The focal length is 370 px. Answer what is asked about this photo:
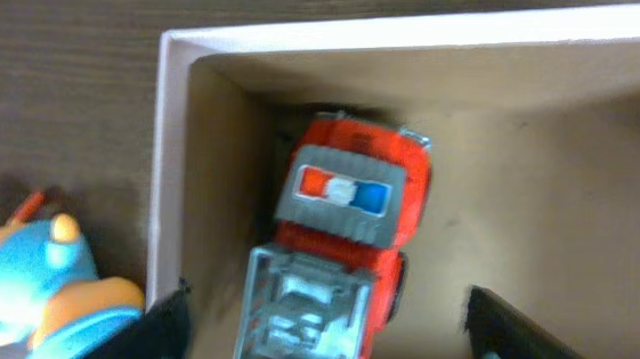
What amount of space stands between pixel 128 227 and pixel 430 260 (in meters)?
0.17

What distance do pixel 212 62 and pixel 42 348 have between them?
16.1 cm

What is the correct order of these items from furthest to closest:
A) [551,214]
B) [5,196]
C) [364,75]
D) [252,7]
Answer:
[5,196]
[252,7]
[551,214]
[364,75]

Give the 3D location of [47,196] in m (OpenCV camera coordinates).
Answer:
(-0.171, 0.011, 0.230)

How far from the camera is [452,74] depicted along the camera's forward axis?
0.411 feet

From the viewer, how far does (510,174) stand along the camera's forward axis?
179mm

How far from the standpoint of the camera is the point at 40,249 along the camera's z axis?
0.20 meters

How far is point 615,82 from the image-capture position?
0.431 feet

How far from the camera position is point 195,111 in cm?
11.5

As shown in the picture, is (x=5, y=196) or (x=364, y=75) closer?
(x=364, y=75)

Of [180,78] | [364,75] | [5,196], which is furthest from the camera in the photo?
[5,196]

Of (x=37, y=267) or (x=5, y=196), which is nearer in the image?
(x=37, y=267)

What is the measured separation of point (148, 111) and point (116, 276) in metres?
0.10

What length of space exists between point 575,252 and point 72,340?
0.793 feet

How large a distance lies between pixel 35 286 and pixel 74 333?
38 mm

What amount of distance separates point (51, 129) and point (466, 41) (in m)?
0.25

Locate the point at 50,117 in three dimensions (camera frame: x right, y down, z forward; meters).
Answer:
(-0.171, -0.039, 0.232)

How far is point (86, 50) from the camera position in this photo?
0.23m

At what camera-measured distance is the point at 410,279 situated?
0.19 meters

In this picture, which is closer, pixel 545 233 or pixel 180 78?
pixel 180 78

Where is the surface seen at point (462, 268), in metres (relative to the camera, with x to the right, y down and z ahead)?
(0.070, 0.044, 0.182)

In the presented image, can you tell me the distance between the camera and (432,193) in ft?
0.61

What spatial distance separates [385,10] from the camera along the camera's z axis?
0.20 meters
